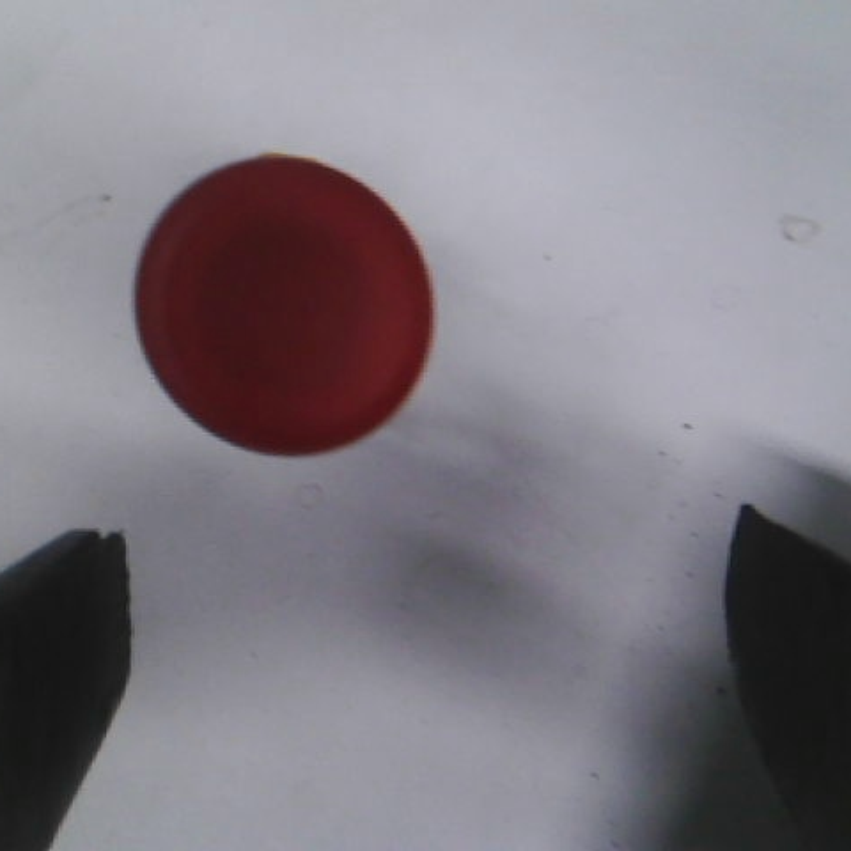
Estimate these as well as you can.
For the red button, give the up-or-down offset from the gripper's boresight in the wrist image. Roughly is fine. up: 0.04 m
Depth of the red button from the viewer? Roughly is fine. around 0.11 m
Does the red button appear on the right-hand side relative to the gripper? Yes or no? no
